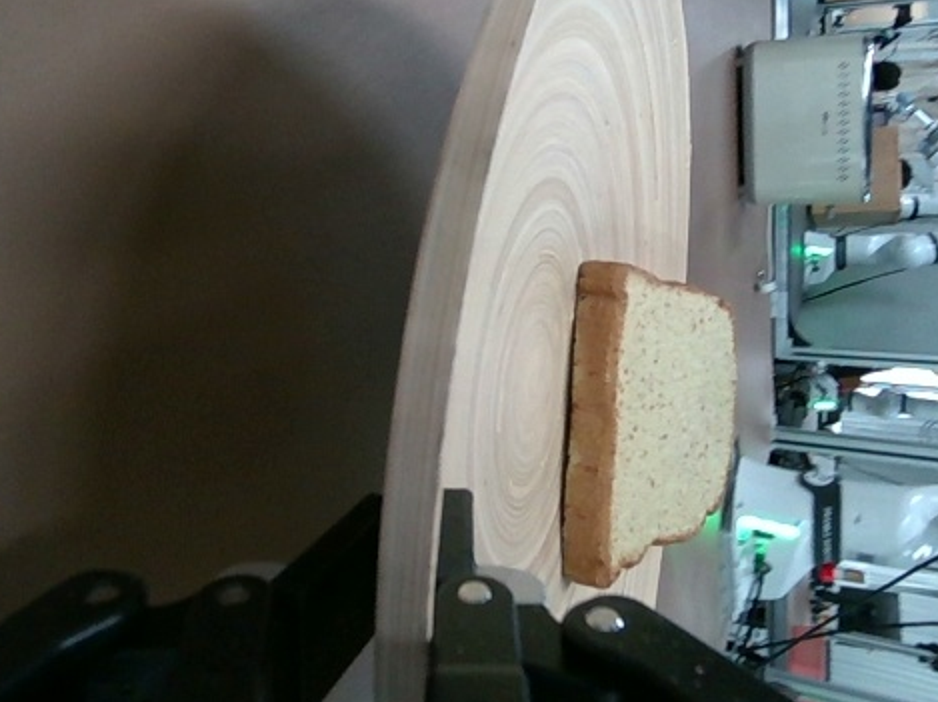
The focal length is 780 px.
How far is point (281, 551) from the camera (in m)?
0.230
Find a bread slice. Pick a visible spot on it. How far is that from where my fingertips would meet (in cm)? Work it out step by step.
Where the fingertips would meet: pixel (407, 533), depth: about 16.4 cm
Bread slice: pixel (653, 363), depth: about 27.1 cm
Ahead = object depth - fingertip depth = 27.1 - 16.4 = 10.7 cm
Right of the fingertips: about 7.9 cm
Down from the fingertips: about -1.9 cm
Straight-line distance = sqrt(ahead^2 + right^2 + down^2) = sqrt(10.7^2 + 7.9^2 + (-1.9)^2) = 13.4 cm
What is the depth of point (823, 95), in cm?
108.4
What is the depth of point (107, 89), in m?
0.173
